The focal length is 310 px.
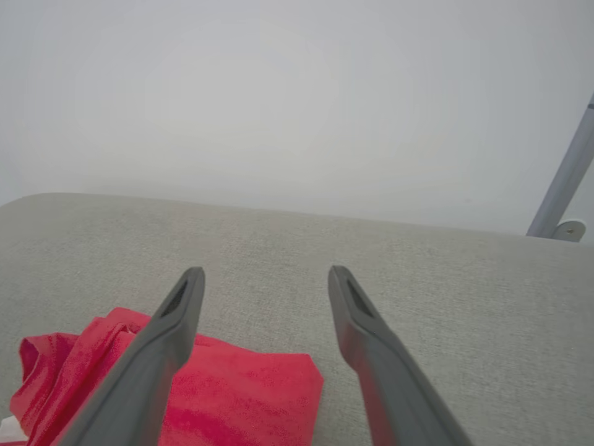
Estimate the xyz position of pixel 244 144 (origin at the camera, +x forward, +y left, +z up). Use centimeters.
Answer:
(54.9, 9.6, 14.4)

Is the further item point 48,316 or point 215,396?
point 48,316

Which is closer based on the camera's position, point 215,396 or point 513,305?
point 215,396

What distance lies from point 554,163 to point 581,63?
136mm

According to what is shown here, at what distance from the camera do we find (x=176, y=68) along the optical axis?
0.482 meters

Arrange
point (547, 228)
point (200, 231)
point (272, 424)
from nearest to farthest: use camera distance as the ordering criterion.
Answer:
1. point (272, 424)
2. point (200, 231)
3. point (547, 228)

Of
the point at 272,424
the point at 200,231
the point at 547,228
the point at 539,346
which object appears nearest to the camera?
the point at 272,424

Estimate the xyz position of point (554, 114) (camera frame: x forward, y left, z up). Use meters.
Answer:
(0.434, -0.338, 0.144)

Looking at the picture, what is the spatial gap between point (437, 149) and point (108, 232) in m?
0.505

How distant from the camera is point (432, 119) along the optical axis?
467 mm

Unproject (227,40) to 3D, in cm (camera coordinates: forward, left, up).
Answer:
(44.3, 10.3, 27.2)

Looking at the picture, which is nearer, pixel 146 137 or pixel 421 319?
pixel 421 319

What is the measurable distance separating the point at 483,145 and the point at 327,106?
235 mm

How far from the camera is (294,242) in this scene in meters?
0.370

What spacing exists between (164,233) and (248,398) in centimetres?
27.2

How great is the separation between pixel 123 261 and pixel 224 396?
0.246 meters

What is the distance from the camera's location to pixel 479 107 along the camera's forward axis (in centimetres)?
44.5

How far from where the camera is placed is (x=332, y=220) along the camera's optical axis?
40.9cm

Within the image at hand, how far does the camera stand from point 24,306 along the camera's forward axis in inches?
12.14

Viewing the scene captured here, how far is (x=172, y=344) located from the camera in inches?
3.00

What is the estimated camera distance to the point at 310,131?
512 mm

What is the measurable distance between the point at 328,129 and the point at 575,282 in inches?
13.94

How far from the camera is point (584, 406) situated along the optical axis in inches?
8.88
